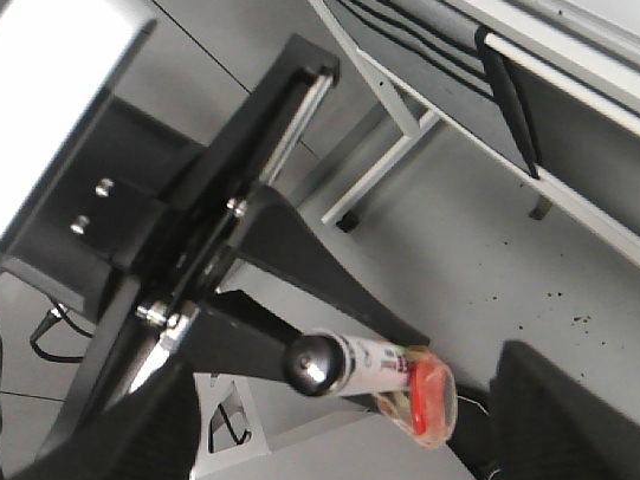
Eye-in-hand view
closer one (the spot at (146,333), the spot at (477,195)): the spot at (146,333)
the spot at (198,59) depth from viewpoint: 101.1 cm
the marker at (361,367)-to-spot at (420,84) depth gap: 64.9 cm
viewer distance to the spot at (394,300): 127.3 cm
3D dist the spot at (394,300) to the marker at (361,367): 113.1 cm
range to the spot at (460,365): 115.4 cm
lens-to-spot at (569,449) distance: 7.9 cm
